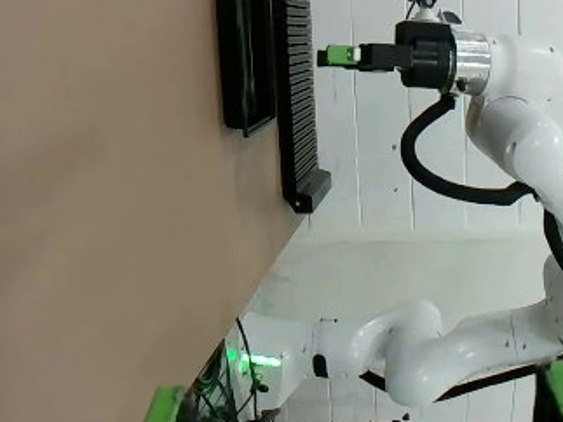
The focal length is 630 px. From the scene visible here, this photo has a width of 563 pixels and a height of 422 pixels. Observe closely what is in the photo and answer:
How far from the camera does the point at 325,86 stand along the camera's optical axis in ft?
6.97

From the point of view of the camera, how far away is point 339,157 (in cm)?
217.4

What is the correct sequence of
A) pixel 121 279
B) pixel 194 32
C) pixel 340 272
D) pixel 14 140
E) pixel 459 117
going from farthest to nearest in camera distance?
1. pixel 340 272
2. pixel 459 117
3. pixel 194 32
4. pixel 121 279
5. pixel 14 140

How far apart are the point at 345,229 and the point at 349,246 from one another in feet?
0.21

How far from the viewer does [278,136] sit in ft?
3.17

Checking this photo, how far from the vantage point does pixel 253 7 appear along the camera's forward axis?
786 millimetres

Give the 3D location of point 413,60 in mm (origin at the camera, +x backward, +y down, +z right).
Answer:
(-769, -191, 165)

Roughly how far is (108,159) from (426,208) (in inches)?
69.52

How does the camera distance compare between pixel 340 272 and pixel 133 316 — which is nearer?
pixel 133 316

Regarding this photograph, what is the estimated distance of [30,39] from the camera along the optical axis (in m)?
0.38

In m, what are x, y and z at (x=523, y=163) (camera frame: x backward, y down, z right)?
(-0.742, -0.059, 0.300)

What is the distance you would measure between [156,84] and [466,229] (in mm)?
1739

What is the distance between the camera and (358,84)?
2090mm

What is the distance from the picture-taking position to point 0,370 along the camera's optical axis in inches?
13.61

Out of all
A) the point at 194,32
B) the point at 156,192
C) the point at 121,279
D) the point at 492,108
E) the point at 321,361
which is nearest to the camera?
the point at 121,279

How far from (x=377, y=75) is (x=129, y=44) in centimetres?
165.1

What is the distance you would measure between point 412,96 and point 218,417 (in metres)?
1.36

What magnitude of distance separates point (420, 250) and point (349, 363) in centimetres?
110.3

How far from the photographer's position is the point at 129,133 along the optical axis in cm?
51.6

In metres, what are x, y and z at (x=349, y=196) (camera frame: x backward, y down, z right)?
(-2.197, -0.052, 0.236)

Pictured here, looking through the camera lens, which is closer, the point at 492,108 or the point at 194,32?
the point at 194,32

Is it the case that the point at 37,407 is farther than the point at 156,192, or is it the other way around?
the point at 156,192

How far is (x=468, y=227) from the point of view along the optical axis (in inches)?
83.15
